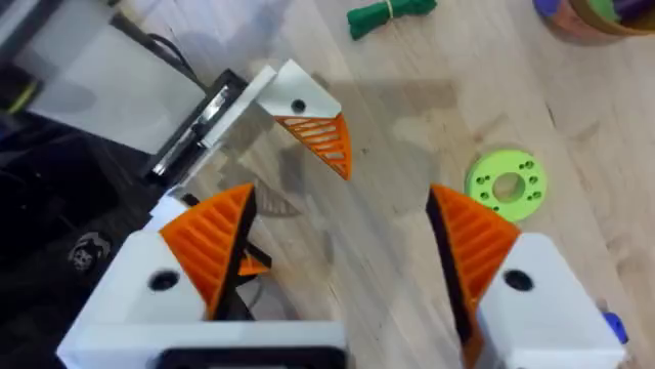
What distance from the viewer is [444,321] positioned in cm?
52.5

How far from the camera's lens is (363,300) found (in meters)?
0.520

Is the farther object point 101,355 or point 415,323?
point 415,323

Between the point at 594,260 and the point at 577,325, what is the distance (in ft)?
1.608

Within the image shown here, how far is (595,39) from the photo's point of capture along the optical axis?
0.425 meters

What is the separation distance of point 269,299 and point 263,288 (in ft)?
0.063

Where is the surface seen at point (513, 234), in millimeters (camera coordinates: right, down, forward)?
(66, 20, 137)

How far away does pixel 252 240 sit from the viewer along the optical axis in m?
0.502

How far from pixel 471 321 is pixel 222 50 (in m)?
0.418

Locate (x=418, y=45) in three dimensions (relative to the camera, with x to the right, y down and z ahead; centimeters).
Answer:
(9.9, -15.4, 43.2)

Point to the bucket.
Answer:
[600,15]

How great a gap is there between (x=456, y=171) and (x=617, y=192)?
204 millimetres

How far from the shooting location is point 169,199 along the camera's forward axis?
0.945ft

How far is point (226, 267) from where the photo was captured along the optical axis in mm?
129

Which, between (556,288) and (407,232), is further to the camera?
(407,232)

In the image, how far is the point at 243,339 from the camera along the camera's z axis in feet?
0.306

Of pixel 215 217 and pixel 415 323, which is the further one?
pixel 415 323

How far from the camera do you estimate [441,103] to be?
447 mm

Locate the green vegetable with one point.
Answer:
[385, 13]
